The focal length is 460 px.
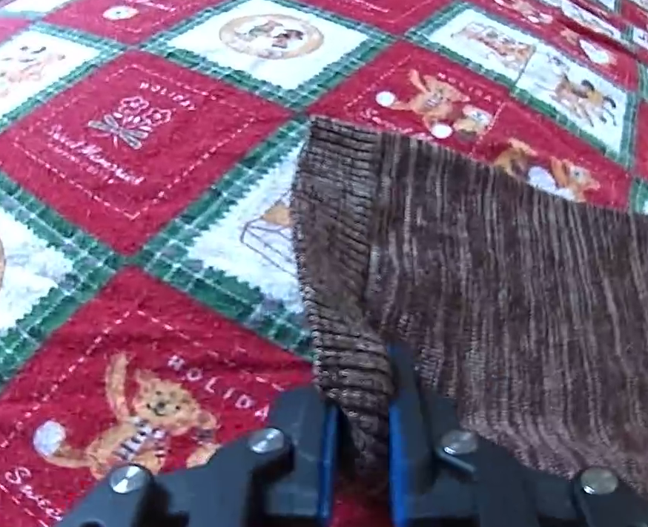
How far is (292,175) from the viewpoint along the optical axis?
0.537 ft

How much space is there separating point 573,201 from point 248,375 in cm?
15.3

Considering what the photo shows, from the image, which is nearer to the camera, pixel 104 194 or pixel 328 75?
pixel 104 194

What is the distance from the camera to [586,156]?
7.84 inches

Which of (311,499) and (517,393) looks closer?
(311,499)

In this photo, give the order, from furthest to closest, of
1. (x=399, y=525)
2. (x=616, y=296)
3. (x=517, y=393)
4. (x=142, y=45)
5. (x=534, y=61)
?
(x=534, y=61)
(x=142, y=45)
(x=616, y=296)
(x=517, y=393)
(x=399, y=525)

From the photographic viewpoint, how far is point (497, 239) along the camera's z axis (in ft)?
0.519

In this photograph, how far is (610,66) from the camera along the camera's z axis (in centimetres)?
26.9

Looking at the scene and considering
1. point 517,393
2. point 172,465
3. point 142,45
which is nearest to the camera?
point 172,465

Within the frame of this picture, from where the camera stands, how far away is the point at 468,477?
0.234 feet

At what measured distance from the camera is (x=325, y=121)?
0.567ft

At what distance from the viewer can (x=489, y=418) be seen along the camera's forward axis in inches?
4.77

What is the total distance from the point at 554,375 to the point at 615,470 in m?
0.039

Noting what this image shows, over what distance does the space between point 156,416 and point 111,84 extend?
0.148 metres

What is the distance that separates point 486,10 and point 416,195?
0.710ft

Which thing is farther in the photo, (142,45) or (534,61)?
(534,61)

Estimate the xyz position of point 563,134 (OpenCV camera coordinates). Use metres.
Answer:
(0.124, -0.067, 0.206)

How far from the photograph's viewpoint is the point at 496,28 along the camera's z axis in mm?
264

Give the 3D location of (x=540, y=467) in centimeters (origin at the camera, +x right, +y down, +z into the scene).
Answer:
(5.9, 5.8, 10.7)

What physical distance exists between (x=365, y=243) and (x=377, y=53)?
126 mm

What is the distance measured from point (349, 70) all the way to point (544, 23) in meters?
0.204

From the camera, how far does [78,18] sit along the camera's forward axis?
0.694ft

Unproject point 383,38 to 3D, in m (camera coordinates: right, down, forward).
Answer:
(0.031, -0.124, 0.228)
